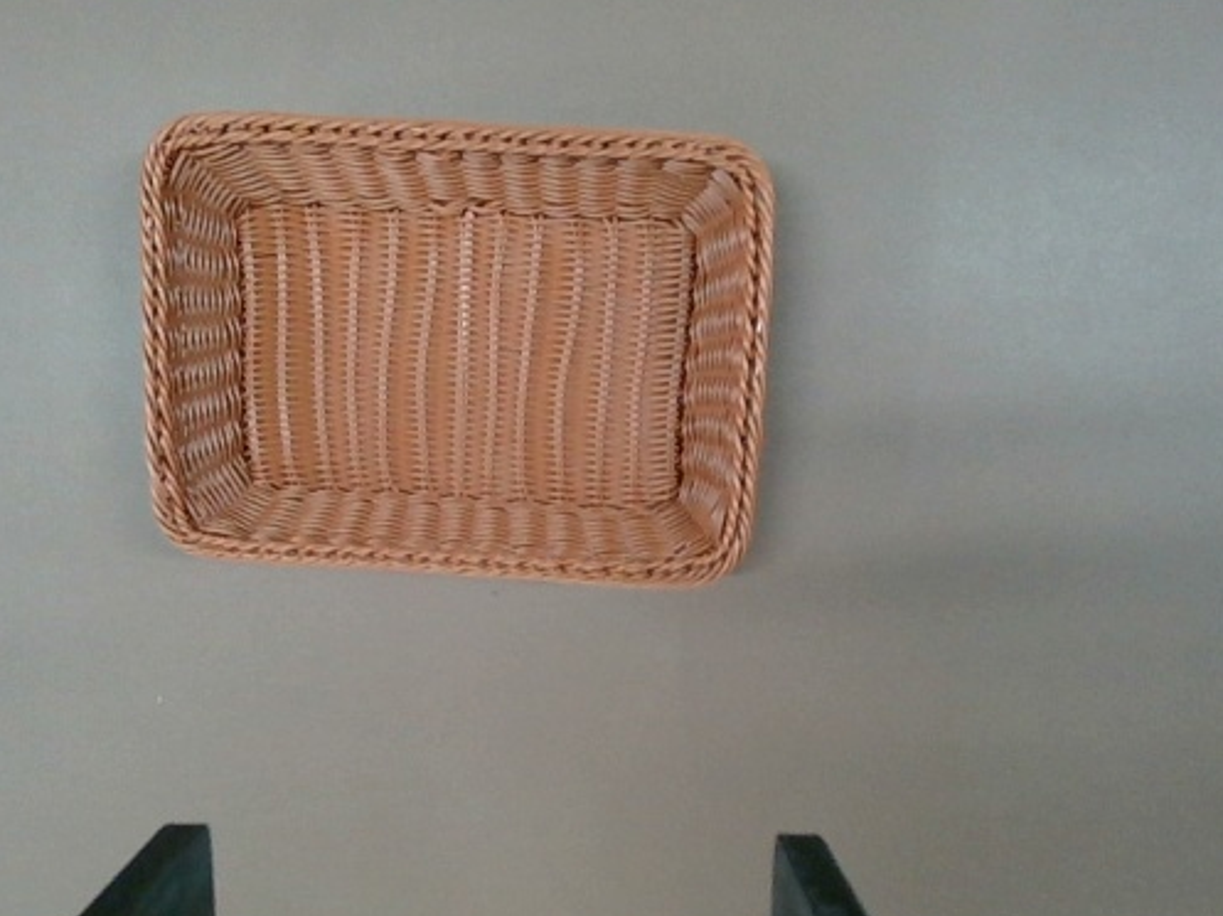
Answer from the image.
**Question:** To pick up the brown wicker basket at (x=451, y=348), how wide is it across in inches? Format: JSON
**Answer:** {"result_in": 13.7}

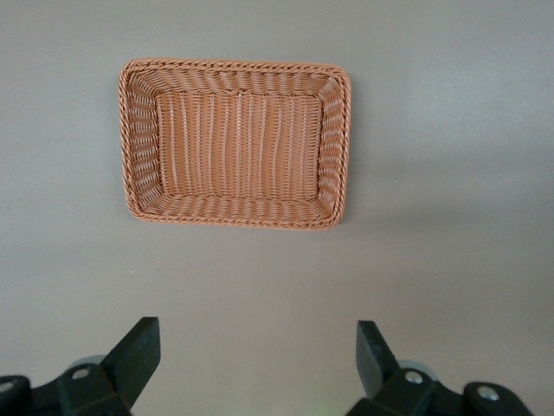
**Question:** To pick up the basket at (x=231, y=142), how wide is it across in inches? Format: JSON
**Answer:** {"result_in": 13.6}

